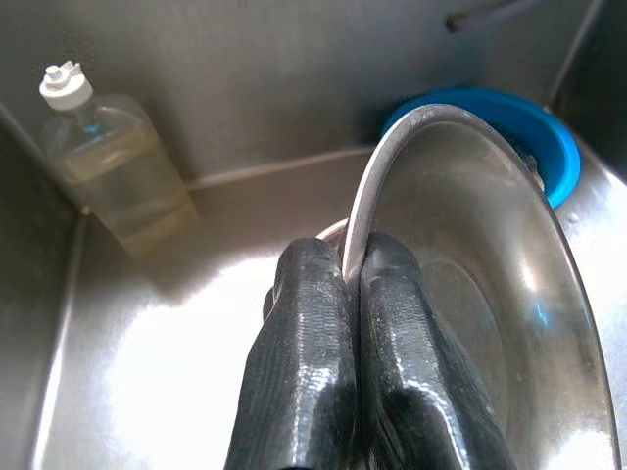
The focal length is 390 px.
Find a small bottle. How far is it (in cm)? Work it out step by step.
Position in the image: (112, 166)
Edges: (45, 72), (172, 231)
Apparent span = √((172 − 45)² + (231 − 72)²) = 203 px
Real span ≈ 15.9 cm
Distance = focal length × real span ÷ apparent span = 390 × 15.9 ÷ 203 = 30.5 cm
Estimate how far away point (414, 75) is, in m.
0.360
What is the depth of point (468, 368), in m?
0.061
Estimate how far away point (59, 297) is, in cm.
32.3
